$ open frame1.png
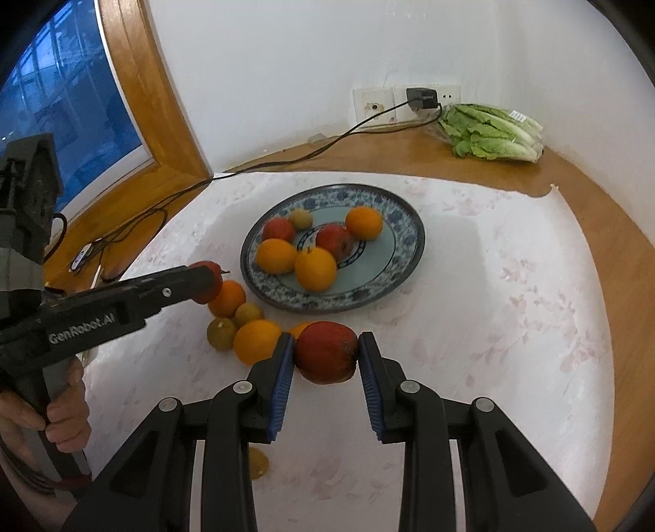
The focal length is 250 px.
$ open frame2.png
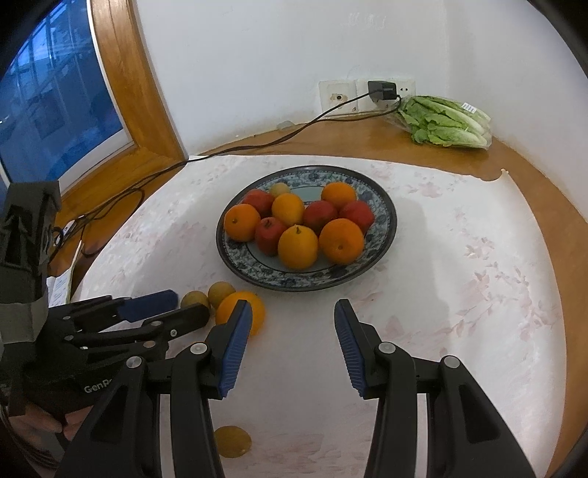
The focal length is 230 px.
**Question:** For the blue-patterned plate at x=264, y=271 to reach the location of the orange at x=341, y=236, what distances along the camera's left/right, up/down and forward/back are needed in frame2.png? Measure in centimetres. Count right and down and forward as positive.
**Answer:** 6.0, -2.8, -2.4

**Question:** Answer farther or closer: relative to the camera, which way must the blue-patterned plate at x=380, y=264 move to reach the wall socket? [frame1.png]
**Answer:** farther

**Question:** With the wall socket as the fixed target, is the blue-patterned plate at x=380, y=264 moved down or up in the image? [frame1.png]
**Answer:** up

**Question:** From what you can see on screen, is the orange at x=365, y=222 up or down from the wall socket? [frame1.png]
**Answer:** down

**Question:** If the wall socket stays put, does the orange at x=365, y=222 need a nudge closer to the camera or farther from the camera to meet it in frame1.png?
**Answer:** farther

